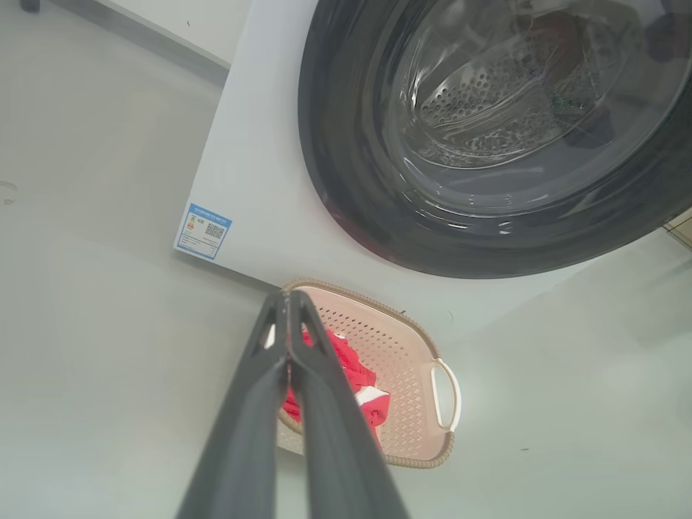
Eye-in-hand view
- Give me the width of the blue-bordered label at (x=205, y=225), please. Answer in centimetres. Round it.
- 7 centimetres
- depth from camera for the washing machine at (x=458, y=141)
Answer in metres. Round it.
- 0.45 metres
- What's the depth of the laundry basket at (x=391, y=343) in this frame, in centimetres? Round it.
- 64 centimetres
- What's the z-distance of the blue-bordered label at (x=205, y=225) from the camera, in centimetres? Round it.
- 58 centimetres
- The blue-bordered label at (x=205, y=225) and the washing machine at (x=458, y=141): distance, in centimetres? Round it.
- 39 centimetres
